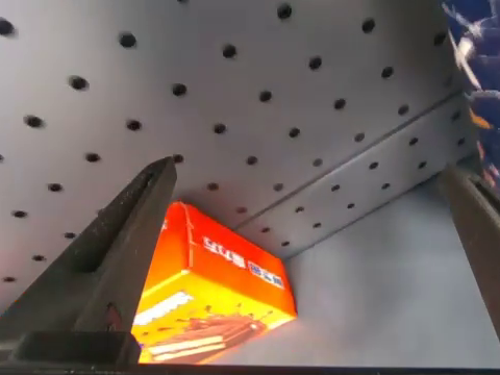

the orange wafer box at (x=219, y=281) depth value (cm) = 16.0
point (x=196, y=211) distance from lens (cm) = 17.3
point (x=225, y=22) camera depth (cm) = 12.3
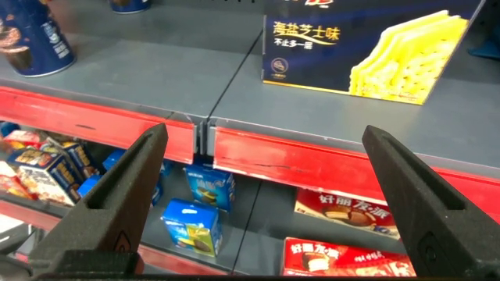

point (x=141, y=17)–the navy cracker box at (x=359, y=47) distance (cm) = 37.7
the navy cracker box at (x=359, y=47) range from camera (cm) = 25.3
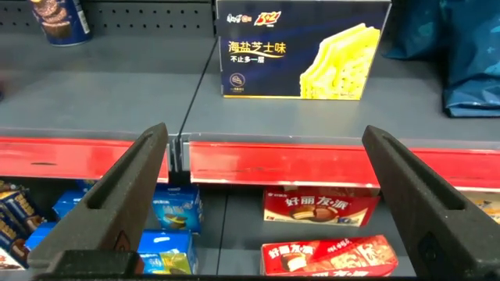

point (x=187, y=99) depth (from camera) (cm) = 31.6
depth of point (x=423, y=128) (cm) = 27.3
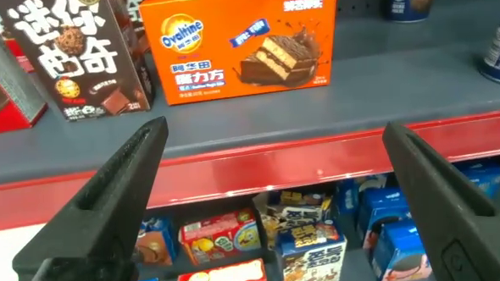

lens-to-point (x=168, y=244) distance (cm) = 57.0
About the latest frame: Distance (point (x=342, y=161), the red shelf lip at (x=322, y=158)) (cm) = 1.8
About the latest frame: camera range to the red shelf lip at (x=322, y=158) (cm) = 23.9
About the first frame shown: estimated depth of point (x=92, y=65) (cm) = 12.6
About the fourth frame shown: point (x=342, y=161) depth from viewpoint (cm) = 24.1
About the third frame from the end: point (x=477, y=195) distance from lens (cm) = 21.1
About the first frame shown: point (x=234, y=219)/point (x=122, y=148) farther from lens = point (x=234, y=219)
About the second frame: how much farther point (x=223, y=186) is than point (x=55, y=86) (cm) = 28.5
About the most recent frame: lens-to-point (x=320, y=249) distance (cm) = 42.8
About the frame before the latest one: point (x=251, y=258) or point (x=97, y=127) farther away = point (x=251, y=258)
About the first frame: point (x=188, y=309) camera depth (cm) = 16.8
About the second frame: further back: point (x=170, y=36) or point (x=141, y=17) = point (x=141, y=17)
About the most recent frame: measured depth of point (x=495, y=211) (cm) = 7.6
